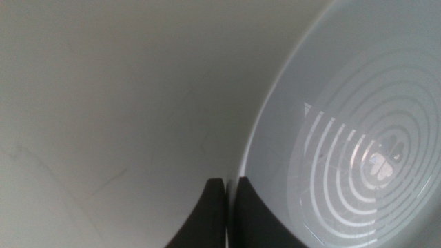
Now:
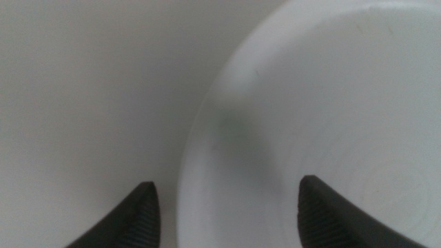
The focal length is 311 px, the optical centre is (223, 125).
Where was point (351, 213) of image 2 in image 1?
on the gripper
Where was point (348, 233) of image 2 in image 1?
on the gripper
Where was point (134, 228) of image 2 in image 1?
on the gripper
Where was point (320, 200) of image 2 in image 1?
on the gripper
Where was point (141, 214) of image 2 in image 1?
on the gripper
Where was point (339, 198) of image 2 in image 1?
on the gripper
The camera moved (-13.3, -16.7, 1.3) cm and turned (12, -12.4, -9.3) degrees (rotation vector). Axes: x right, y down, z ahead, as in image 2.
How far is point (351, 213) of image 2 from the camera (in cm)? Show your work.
Same point in image 1: it moves with the camera, so can't triangulate
Estimated depth ≈ 8.8 cm
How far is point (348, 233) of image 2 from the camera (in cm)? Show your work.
Same point in image 1: it moves with the camera, so can't triangulate
Estimated depth ≈ 7.9 cm
